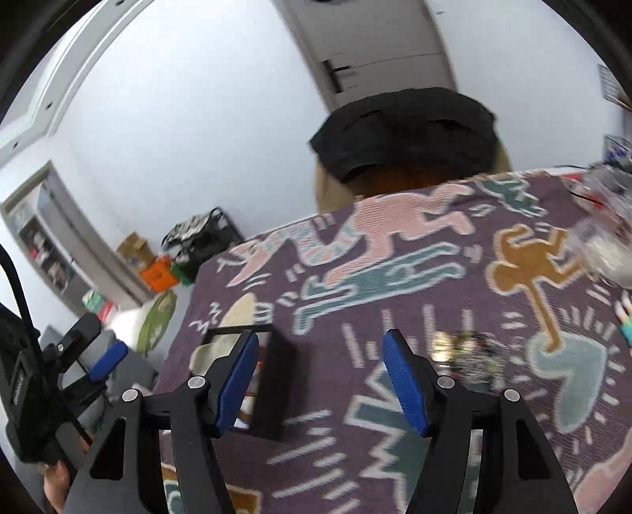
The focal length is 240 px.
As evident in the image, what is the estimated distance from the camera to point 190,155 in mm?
1439

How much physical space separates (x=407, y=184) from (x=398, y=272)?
0.373 meters

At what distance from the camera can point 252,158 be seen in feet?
4.891

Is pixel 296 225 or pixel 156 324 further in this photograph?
pixel 156 324

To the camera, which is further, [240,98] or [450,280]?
[240,98]

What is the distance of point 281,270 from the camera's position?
1.316 ft

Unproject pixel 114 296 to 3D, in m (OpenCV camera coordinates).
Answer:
(-2.533, 0.302, 2.194)

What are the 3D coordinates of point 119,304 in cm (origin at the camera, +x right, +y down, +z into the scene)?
(-255.6, 40.8, 229.7)

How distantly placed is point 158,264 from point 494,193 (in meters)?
2.529

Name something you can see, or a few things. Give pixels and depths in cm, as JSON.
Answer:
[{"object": "box", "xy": [277, 380], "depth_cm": 22.7}]

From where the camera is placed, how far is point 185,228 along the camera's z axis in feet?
5.401

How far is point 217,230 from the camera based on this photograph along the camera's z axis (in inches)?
67.17

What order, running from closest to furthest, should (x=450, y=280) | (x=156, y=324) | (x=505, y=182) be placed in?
(x=450, y=280), (x=505, y=182), (x=156, y=324)

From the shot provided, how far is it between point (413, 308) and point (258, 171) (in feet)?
5.217

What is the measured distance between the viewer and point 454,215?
33.1 centimetres

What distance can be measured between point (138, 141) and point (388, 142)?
1889 millimetres

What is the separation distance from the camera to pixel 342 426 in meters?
0.196

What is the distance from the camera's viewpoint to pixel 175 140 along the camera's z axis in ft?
4.394
